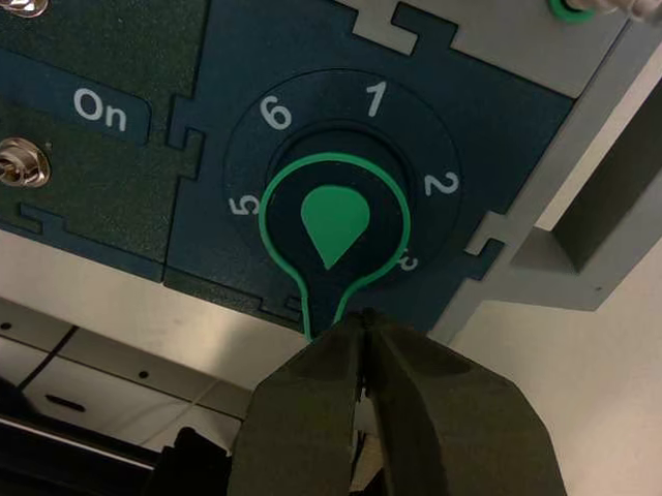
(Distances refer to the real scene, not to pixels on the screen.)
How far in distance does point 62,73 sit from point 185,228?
0.056 meters

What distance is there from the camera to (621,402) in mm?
286

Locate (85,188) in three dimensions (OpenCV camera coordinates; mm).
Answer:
(-81, -20, 145)

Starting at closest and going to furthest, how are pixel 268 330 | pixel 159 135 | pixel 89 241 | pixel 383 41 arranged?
1. pixel 383 41
2. pixel 159 135
3. pixel 89 241
4. pixel 268 330

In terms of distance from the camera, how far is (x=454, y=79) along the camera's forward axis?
11.4 cm

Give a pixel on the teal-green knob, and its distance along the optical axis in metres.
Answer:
(335,222), 0.117 metres

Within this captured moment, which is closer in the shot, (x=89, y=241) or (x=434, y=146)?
(x=434, y=146)

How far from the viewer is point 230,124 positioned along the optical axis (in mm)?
127

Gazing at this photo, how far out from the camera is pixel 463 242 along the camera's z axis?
13.9 centimetres

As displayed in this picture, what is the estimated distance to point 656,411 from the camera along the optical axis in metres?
0.286

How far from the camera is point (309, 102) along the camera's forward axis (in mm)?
121

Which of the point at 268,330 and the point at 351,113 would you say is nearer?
the point at 351,113

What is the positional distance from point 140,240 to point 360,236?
0.268 ft

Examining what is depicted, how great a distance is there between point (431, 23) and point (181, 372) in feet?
1.319

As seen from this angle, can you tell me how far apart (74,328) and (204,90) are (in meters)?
0.398

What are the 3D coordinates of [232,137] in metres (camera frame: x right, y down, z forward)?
(-0.029, -0.032, 0.130)

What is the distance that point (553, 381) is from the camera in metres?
0.283

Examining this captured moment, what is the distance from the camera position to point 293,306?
0.160m
